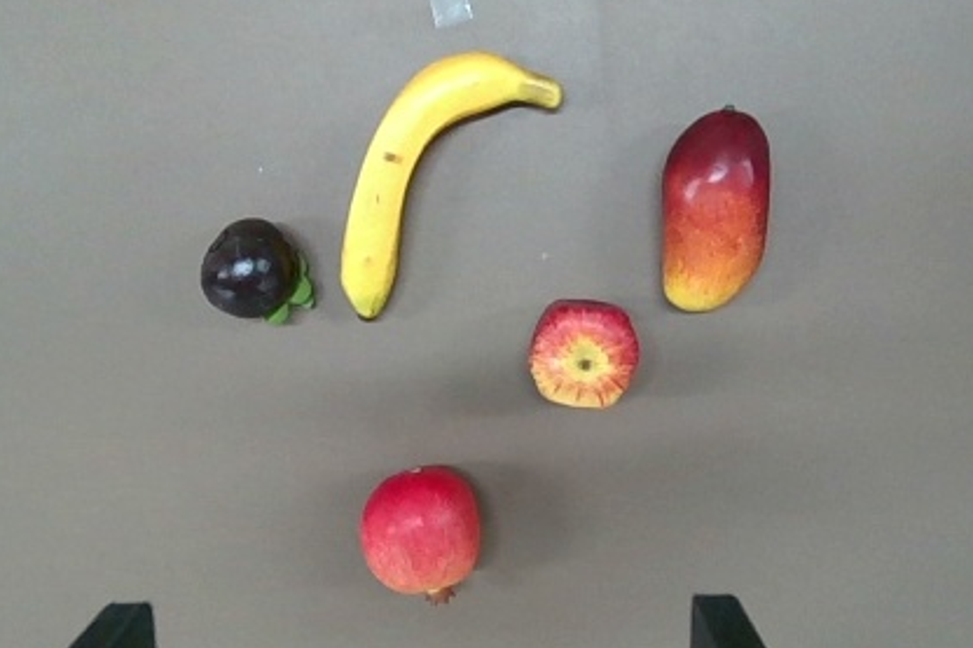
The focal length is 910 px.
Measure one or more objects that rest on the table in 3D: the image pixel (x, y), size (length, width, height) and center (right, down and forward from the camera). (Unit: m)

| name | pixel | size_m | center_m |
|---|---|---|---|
| red mango | [716, 178] | [0.116, 0.059, 0.058] | [0.134, -0.067, 0.541] |
| yellow banana | [450, 90] | [0.181, 0.073, 0.038] | [-0.040, -0.095, 0.559] |
| red apple | [422, 527] | [0.078, 0.068, 0.066] | [-0.038, 0.127, 0.587] |

